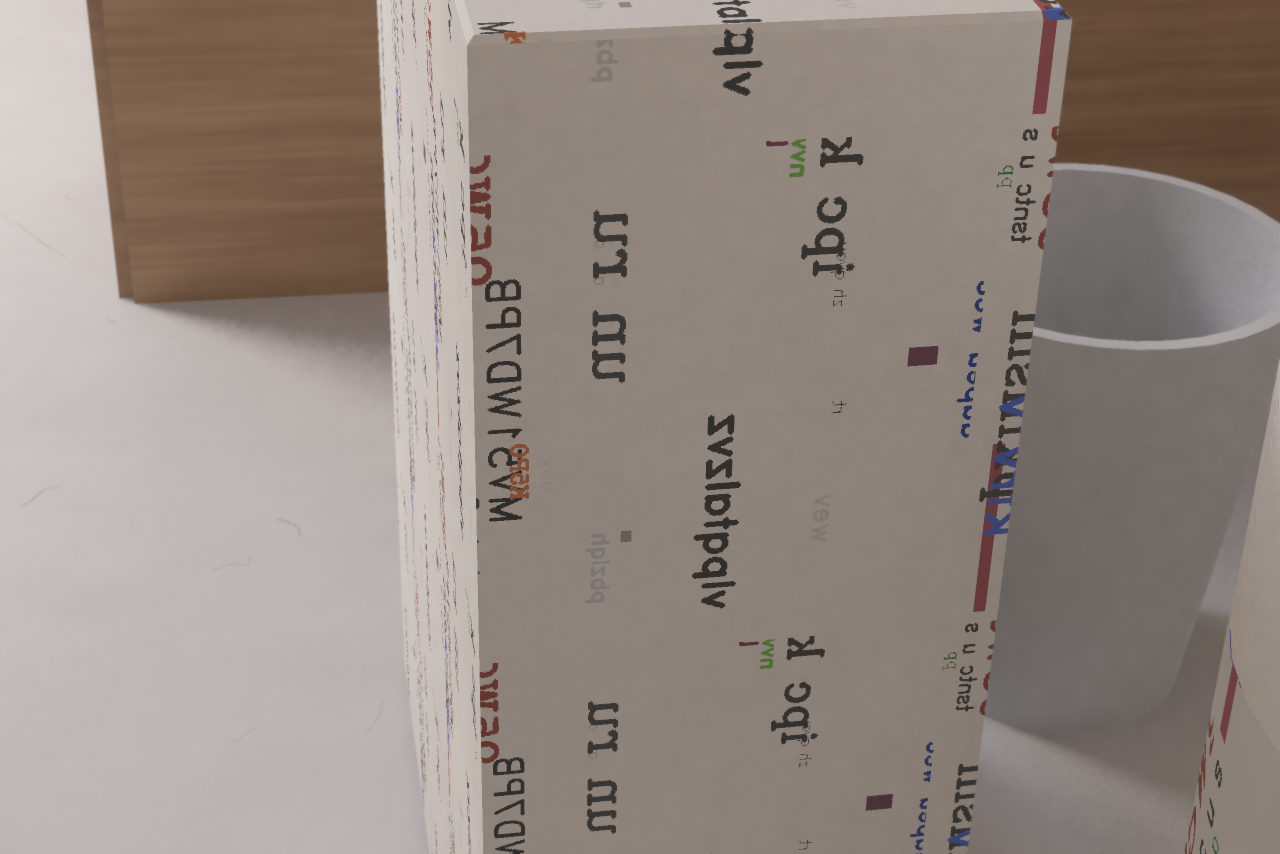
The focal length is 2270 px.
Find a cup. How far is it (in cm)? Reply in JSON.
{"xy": [1130, 439], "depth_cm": 40.0}
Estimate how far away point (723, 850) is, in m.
0.28
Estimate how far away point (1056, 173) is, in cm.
45.1
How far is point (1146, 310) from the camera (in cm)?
45.8
